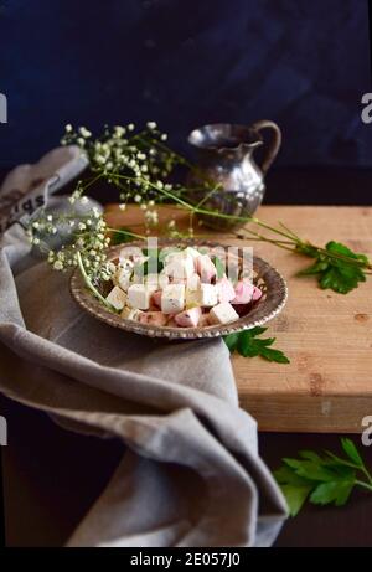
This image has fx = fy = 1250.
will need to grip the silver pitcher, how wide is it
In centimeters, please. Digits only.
11.3
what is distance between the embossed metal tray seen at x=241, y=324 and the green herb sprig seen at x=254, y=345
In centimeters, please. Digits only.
4.5
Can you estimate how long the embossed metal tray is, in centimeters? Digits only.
18.6
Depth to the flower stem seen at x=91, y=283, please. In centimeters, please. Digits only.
112.4
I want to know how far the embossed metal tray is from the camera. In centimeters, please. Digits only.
106.9
